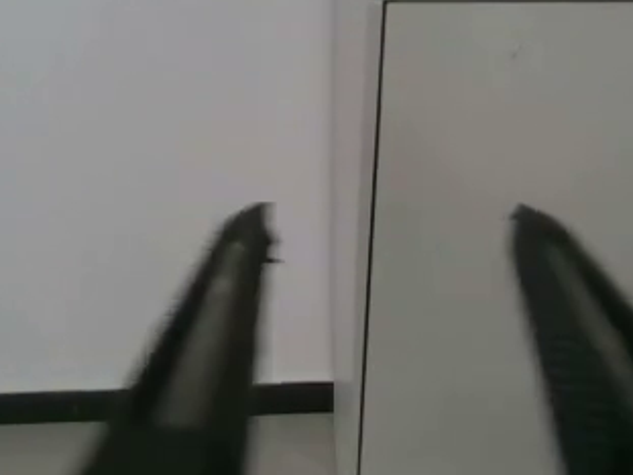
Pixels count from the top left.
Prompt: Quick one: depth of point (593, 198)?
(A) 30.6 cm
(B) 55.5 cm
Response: (B) 55.5 cm

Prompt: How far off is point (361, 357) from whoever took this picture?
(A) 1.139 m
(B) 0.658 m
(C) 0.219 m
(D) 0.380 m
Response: (B) 0.658 m

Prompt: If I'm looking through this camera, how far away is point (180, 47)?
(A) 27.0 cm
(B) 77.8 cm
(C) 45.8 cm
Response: (B) 77.8 cm

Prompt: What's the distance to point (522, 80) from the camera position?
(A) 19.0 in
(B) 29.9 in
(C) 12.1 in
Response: (A) 19.0 in

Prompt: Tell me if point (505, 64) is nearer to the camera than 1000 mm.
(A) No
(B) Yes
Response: (B) Yes

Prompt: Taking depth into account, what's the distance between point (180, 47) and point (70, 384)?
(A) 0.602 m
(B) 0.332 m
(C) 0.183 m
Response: (A) 0.602 m

